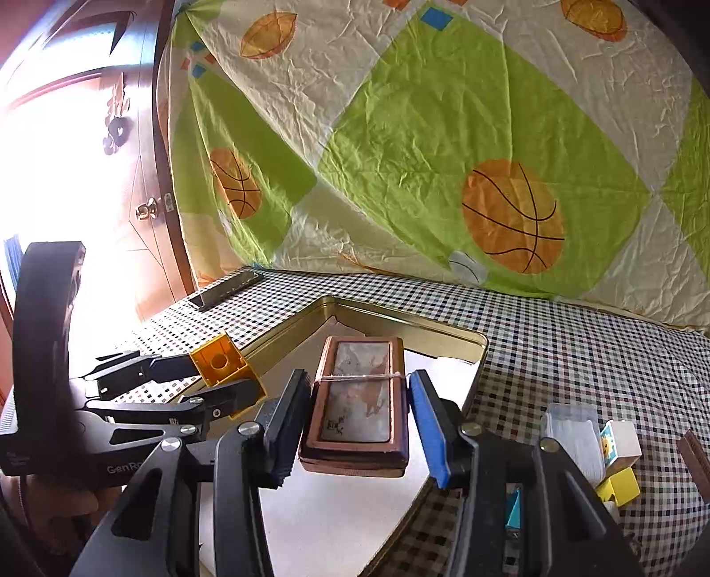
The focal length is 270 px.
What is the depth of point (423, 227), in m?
0.392
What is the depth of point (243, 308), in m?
0.433
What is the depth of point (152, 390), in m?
0.258
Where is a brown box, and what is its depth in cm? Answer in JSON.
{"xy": [356, 431], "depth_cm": 9.8}
